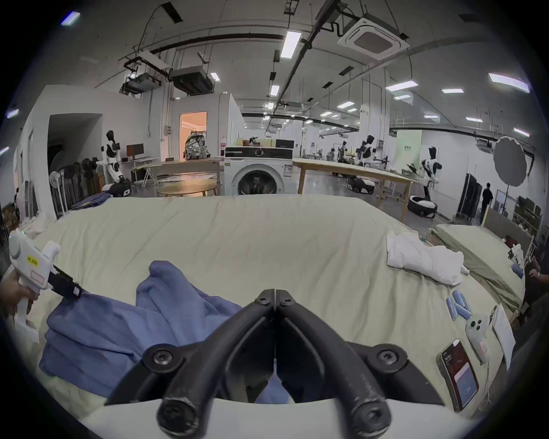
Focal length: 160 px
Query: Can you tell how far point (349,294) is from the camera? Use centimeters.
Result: 28.4 centimeters
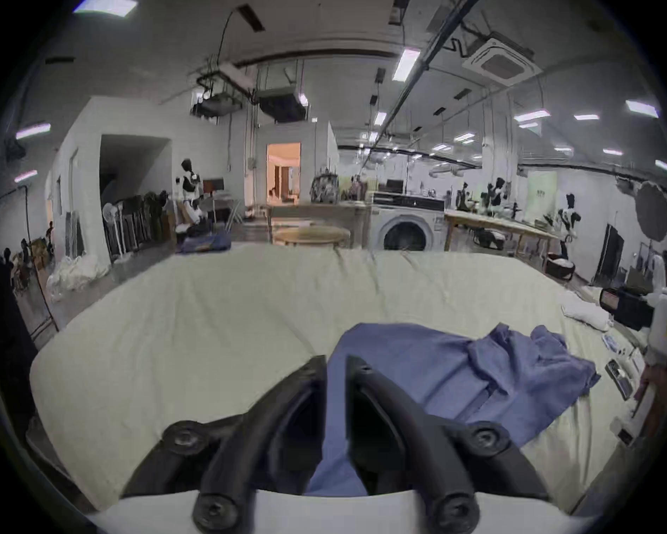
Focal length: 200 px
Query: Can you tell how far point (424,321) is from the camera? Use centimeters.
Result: 43.8 centimeters
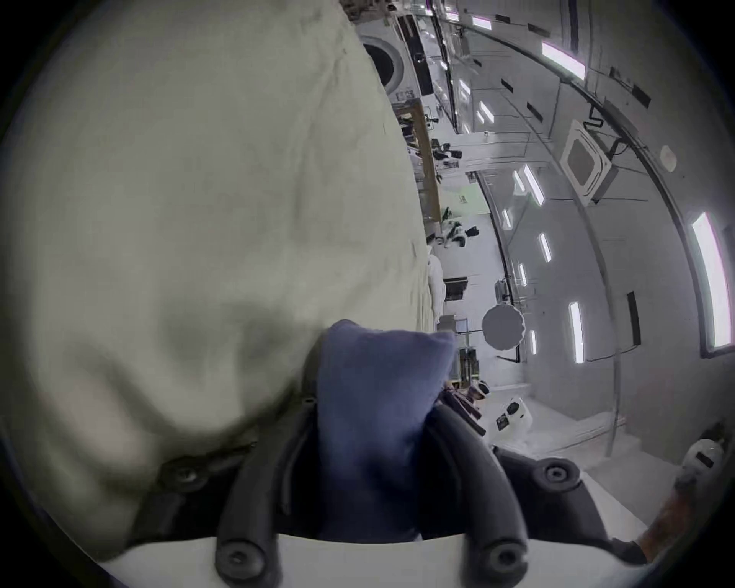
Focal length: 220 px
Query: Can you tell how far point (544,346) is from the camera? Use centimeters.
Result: 665.8 centimeters
